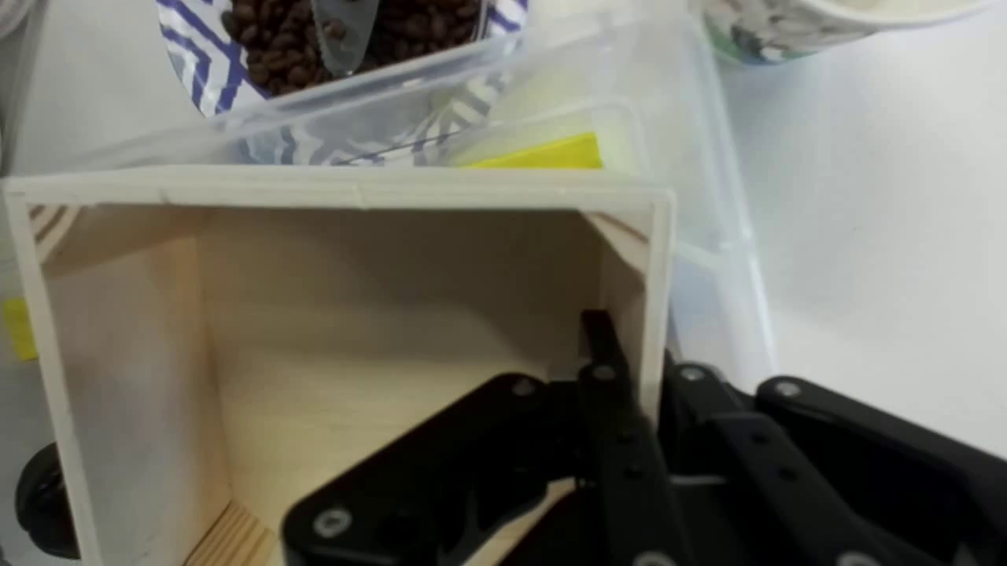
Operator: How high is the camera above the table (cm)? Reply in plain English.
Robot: The camera is 26.6 centimeters above the table.
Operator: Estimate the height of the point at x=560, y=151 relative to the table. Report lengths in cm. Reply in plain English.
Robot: The point at x=560, y=151 is 3.7 centimeters above the table.
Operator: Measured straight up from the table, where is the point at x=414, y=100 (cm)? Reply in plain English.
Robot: The point at x=414, y=100 is 2.1 centimeters above the table.
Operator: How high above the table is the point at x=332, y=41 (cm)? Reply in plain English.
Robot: Measured up from the table, the point at x=332, y=41 is at 4.2 centimeters.
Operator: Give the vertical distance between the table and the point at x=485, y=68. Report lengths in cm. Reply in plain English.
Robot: The point at x=485, y=68 is 3.6 centimeters above the table.
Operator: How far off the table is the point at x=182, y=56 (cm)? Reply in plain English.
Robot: Relative to the table, the height of the point at x=182, y=56 is 3.8 centimeters.
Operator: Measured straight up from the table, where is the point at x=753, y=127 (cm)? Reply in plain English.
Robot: Relative to the table, the height of the point at x=753, y=127 is 0.0 centimeters.
